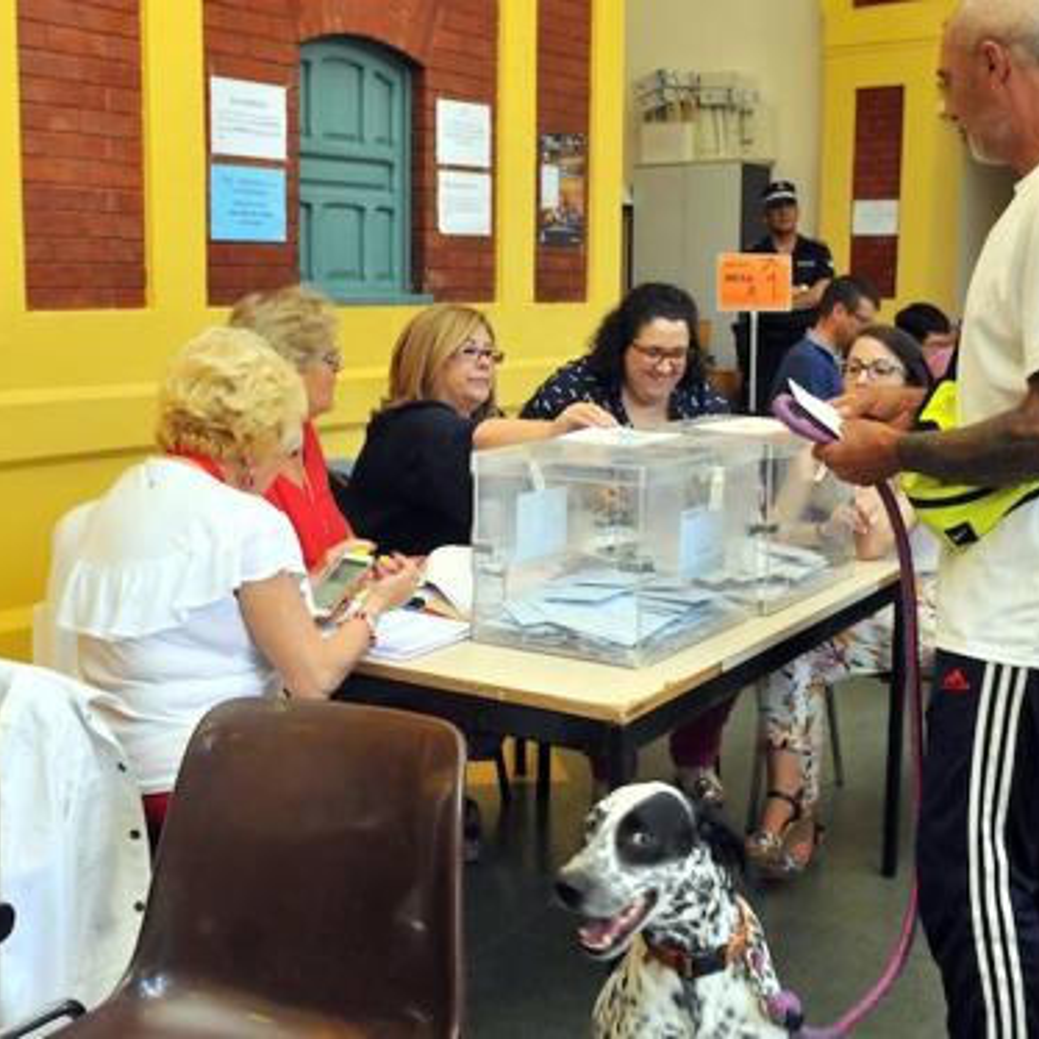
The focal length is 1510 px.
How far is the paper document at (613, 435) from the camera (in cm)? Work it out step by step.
Opposite edges: (558, 437), (670, 437)
Real size ≈ 23.2 cm
Apparent size = 670 − 558 = 112 px
Depth = focal length × real size ÷ apparent size = 1510 × 23.2 ÷ 112 = 312.8 cm
